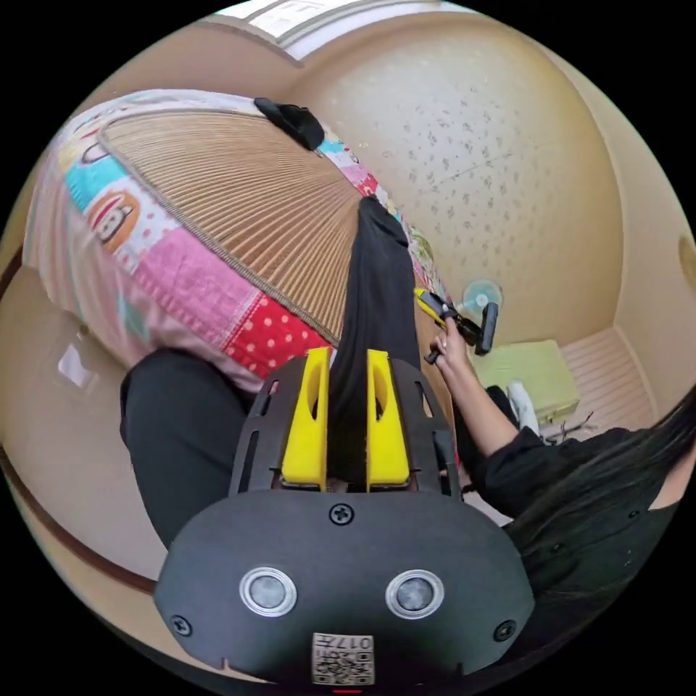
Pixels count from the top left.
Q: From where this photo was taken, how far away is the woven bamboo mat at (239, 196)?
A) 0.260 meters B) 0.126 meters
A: A
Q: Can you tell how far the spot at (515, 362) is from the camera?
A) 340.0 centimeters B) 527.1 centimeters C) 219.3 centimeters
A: C
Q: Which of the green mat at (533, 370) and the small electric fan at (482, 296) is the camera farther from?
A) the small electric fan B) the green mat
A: B
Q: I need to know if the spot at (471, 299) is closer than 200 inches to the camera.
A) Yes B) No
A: A
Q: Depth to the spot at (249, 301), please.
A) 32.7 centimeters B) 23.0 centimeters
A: B
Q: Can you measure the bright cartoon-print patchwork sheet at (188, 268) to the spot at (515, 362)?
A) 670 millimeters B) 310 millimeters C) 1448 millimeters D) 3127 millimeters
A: D
